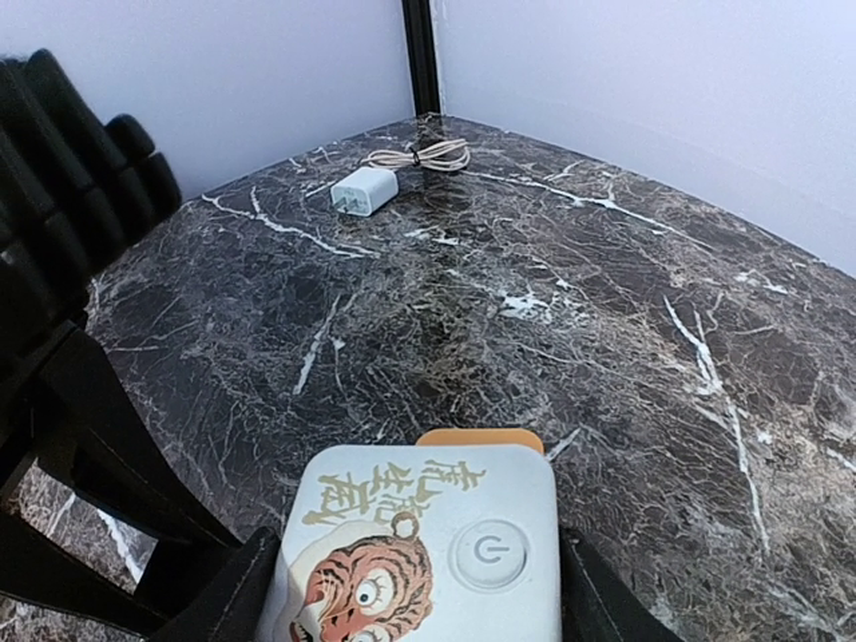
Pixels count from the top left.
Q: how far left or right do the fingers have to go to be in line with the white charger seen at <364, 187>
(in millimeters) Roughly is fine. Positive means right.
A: -44
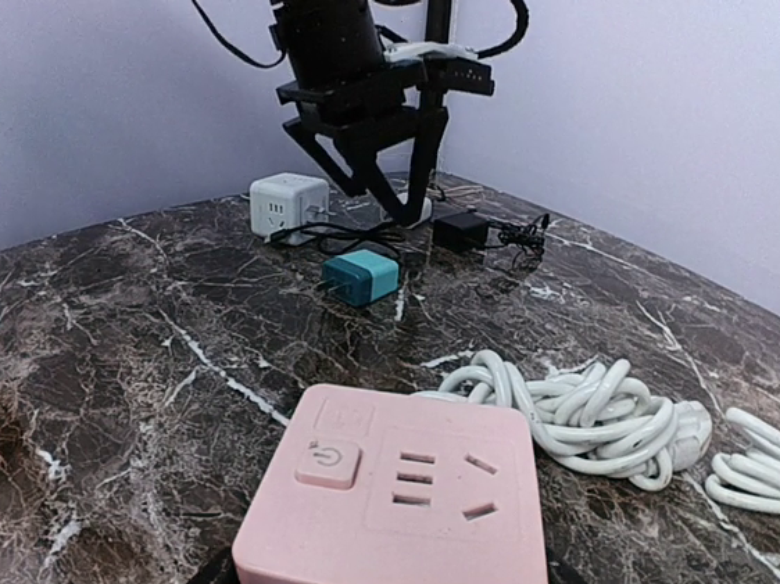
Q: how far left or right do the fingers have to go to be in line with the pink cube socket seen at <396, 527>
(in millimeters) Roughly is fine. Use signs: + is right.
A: 1
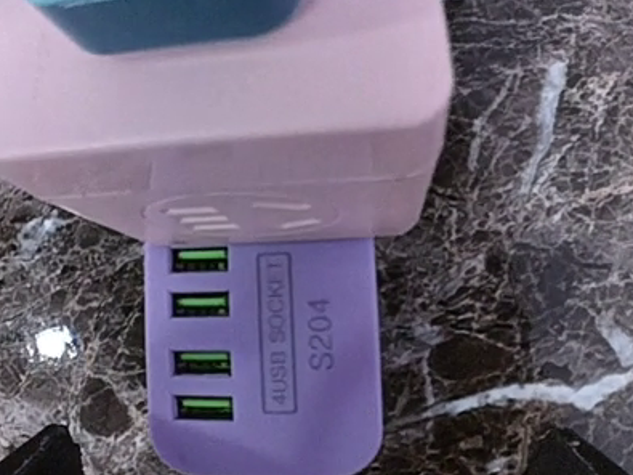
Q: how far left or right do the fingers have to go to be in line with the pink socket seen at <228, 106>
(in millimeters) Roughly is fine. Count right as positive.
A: -8
